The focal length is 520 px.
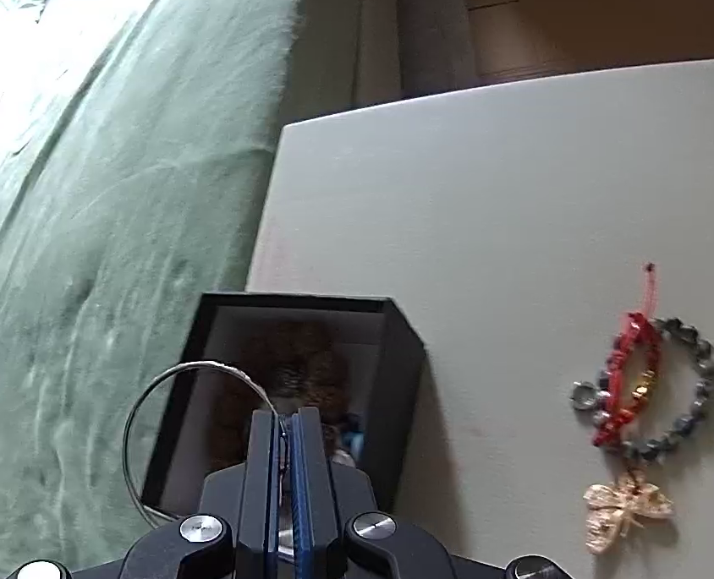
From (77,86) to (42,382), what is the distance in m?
0.471

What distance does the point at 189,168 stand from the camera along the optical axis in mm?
404

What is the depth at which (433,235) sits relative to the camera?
11.34 inches

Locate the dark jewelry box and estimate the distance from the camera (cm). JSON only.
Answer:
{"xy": [402, 379], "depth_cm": 22.7}

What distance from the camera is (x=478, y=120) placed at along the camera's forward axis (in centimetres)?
31.0

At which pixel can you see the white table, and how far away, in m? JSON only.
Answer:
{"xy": [568, 185], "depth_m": 0.267}

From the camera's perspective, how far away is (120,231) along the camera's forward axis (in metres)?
0.409

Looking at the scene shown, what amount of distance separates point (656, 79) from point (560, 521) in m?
0.258

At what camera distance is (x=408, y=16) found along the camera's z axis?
1086 mm

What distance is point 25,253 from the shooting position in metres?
0.468

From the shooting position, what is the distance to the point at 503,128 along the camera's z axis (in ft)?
0.985

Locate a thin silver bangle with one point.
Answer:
(157, 430)

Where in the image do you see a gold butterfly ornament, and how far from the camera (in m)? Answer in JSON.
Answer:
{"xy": [628, 511], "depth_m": 0.185}

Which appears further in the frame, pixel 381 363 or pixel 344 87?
pixel 344 87

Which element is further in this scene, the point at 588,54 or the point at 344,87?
the point at 588,54

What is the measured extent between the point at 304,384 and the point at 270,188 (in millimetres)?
165

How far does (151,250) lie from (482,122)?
0.838 ft

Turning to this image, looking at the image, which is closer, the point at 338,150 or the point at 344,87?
the point at 338,150

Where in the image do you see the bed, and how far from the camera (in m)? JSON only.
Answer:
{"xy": [102, 185], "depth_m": 0.457}

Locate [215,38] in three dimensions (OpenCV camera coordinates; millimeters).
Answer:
(-146, -275, 507)

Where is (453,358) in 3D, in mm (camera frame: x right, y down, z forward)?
(48, 34, 253)

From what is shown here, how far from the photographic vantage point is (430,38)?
3.349 ft

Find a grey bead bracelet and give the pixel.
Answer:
[703,388]
